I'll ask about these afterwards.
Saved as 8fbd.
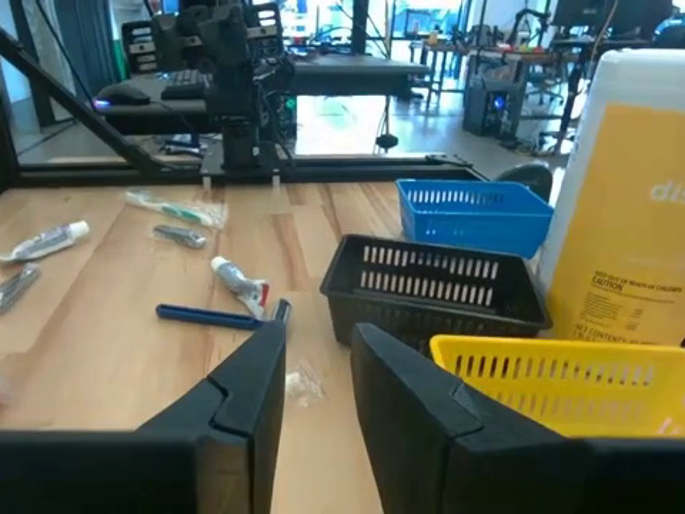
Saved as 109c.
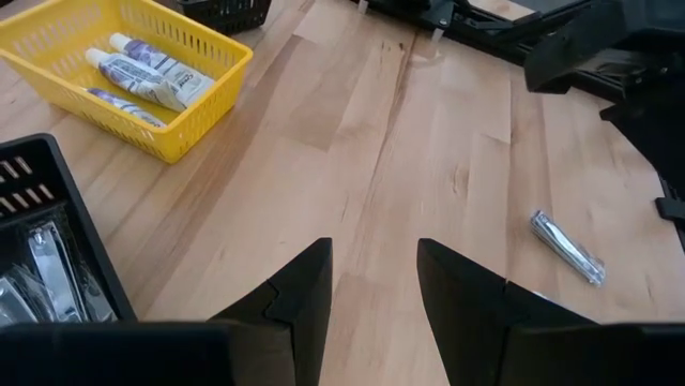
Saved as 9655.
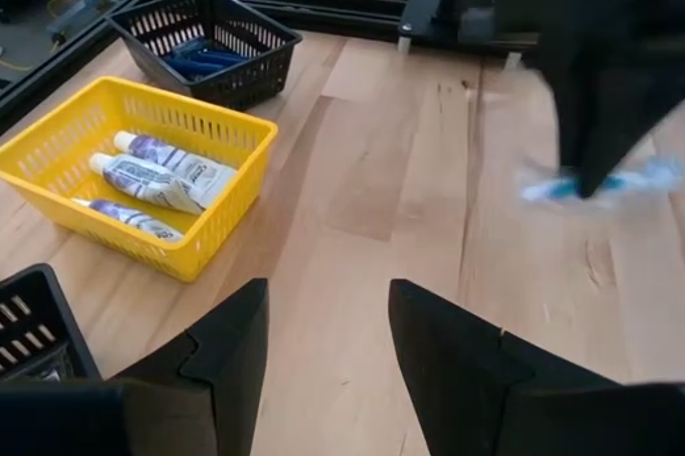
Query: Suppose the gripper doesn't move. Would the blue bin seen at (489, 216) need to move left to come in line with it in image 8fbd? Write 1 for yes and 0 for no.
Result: 1
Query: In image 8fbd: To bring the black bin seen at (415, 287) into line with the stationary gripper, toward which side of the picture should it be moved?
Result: Left.
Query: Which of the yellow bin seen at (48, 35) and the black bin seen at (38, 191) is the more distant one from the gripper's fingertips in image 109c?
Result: The yellow bin.
